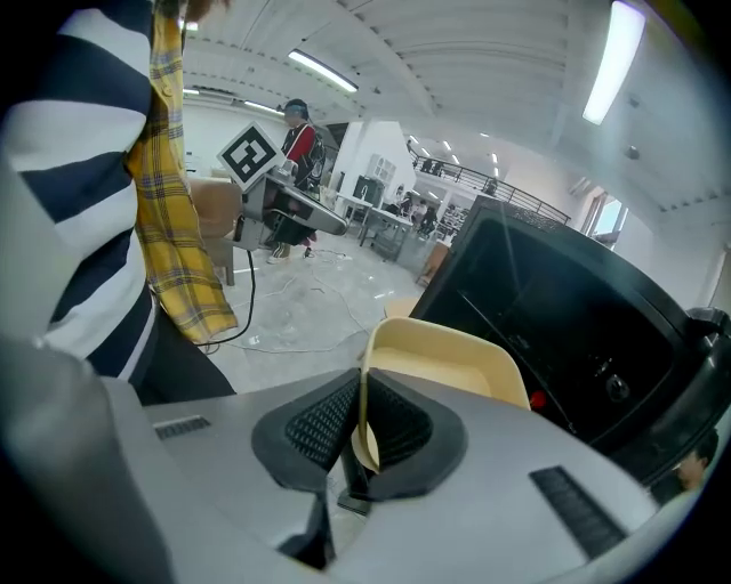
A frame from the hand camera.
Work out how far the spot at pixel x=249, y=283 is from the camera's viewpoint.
1.36 m

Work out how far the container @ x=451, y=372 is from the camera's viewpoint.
0.15 m

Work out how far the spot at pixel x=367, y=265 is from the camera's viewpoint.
2.63 m

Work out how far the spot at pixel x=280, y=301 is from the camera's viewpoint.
1.36 m

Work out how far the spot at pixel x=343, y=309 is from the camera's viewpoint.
1.58 m

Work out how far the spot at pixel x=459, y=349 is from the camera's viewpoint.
0.15 m

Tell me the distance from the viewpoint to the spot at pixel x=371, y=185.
3.34 m

